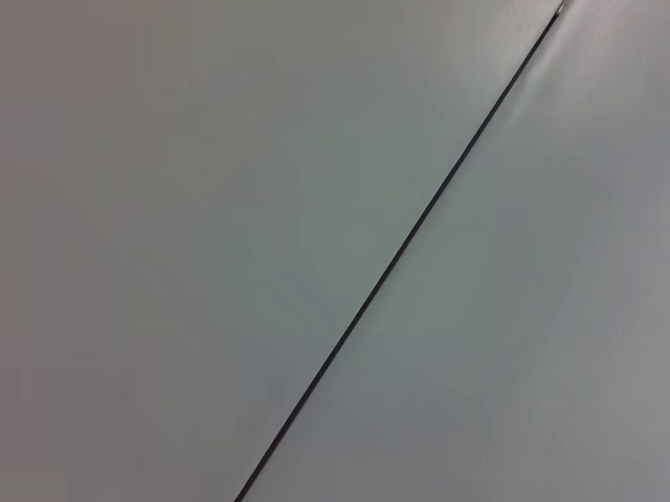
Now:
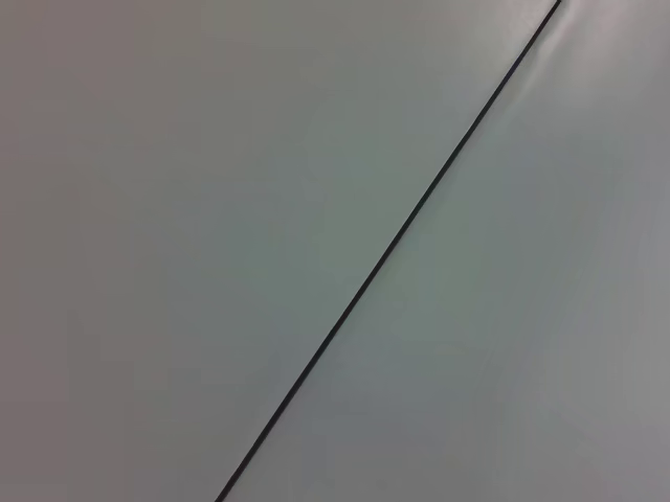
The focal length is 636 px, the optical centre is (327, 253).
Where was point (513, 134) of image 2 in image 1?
[515, 143]
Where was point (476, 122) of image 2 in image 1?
[479, 132]
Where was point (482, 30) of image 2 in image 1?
[482, 42]
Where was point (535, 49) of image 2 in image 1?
[536, 59]
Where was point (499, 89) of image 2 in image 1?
[501, 99]
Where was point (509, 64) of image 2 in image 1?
[510, 74]
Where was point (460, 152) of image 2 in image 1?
[463, 162]
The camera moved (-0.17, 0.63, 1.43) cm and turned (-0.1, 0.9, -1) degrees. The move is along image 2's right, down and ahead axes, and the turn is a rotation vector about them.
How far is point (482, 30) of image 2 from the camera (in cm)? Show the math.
In image 1: (482, 42)
Lens distortion: small
Corrected for the turn = (482, 42) rotated by (0.1, -0.9, 1) degrees = (475, 44)
Parallax in y = 44 - 30 = 14 px
Pixels from centre = 44 - 253 = -209 px
Depth = (focal length × move down - pixels from centre × move ahead) / parallax = (636 × 0.63 - (-209) × 1.43) / 14 = (400.68 - (-298.87)) / 14 = 699.55 / 14 = 50.0 cm
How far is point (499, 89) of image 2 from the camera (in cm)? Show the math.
In image 1: (501, 99)
Lens distortion: small
Corrected for the turn = (501, 99) rotated by (0.1, -0.9, 1) degrees = (493, 101)
Parallax in y = 101 - 89 = 12 px
Pixels from centre = 101 - 253 = -152 px
Depth = (focal length × move down - pixels from centre × move ahead) / parallax = (636 × 0.63 - (-152) × 1.43) / 12 = (400.68 - (-217.36)) / 12 = 618.04 / 12 = 51.5 cm
